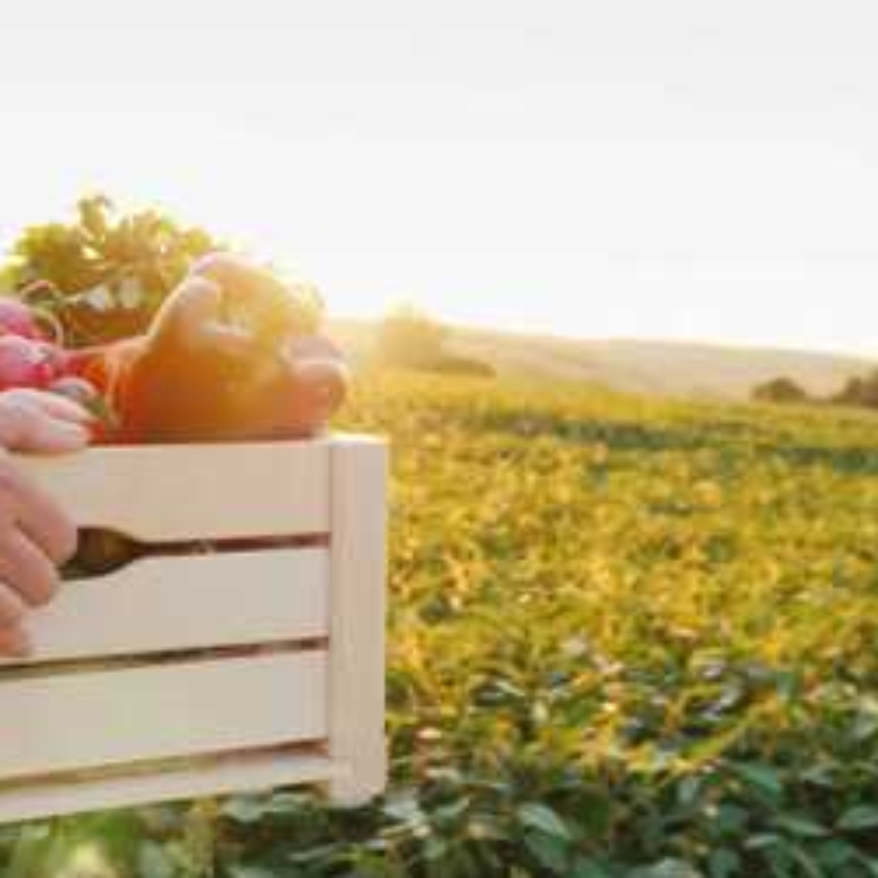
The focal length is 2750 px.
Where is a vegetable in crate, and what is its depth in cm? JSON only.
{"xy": [222, 362], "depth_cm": 95.8}
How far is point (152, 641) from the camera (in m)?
0.937
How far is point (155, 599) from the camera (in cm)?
93.8
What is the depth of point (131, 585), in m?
0.930
